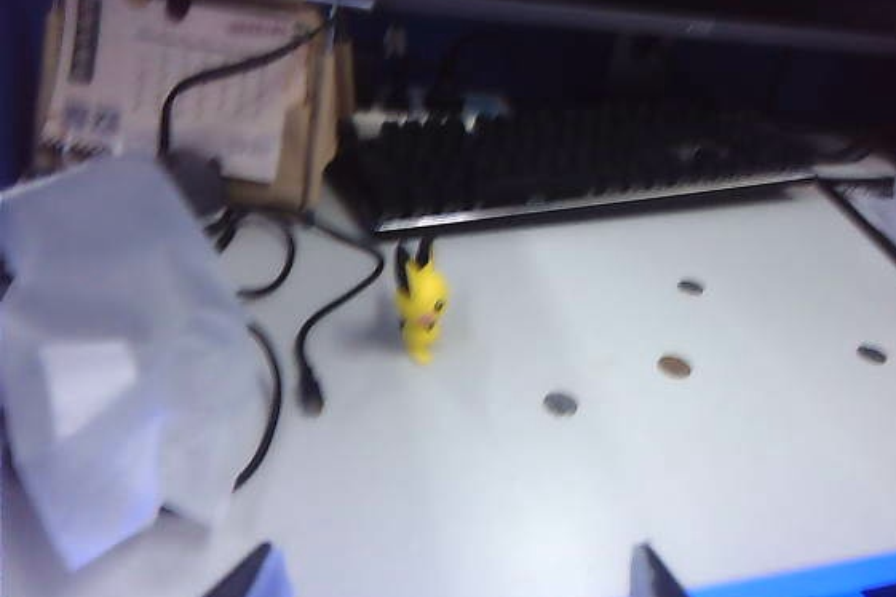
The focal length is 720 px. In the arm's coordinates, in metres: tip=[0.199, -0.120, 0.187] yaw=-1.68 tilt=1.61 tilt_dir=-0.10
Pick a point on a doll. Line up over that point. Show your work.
Doll: pixel (419, 308)
Where the gripper would land: below the picture
Error right in the picture ≈ -0.039 m
Error up in the picture ≈ 0.270 m
Picture right, in the arm's axes = (cos(yaw), sin(yaw)) = (cos(-1.68), sin(-1.68)) = (-0.109, -0.994)
Picture up, in the arm's axes = (-sin(yaw), cos(yaw)) = (0.994, -0.109)
Move = error right * picture right + error up * picture up = -0.039 * (-0.109, -0.994) + 0.270 * (0.994, -0.109) = (0.273, 0.009) m
Goal = tip + move = (0.199, -0.120) + (0.273, 0.009) = (0.472, -0.111) m
Length of the move = sqrt(0.273^2 + 0.009^2) = 0.273 m
Lined up before the move (within 0.02 m)? 0.273 >= 0.02, so no
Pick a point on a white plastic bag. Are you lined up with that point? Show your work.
White plastic bag: pixel (96, 361)
Where the gripper would land: below the picture
Error right in the picture ≈ -0.177 m
Error up in the picture ≈ 0.210 m
Picture right, in the arm's axes = (cos(yaw), sin(yaw)) = (cos(-1.68), sin(-1.68)) = (-0.109, -0.994)
Picture up, in the arm's axes = (-sin(yaw), cos(yaw)) = (0.994, -0.109)
Move = error right * picture right + error up * picture up = -0.177 * (-0.109, -0.994) + 0.210 * (0.994, -0.109) = (0.228, 0.153) m
Goal = tip + move = (0.199, -0.120) + (0.228, 0.153) = (0.427, 0.033) m
Length of the move = sqrt(0.228^2 + 0.153^2) = 0.275 m
Lined up (within 0.02 m)? 0.275 >= 0.02, so no
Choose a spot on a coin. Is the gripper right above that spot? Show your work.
Coin: pixel (674, 367)
Where the gripper would land: below the picture
Error right in the picture ≈ 0.114 m
Error up in the picture ≈ 0.297 m
Picture right, in the arm's axes = (cos(yaw), sin(yaw)) = (cos(-1.68), sin(-1.68)) = (-0.109, -0.994)
Picture up, in the arm's axes = (-sin(yaw), cos(yaw)) = (0.994, -0.109)
Move = error right * picture right + error up * picture up = 0.114 * (-0.109, -0.994) + 0.297 * (0.994, -0.109) = (0.283, -0.146) m
Goal = tip + move = (0.199, -0.120) + (0.283, -0.146) = (0.482, -0.266) m
Length of the move = sqrt(0.283^2 + (-0.146)^2) = 0.318 m
Lined up (within 0.02 m)? 0.318 >= 0.02, so no
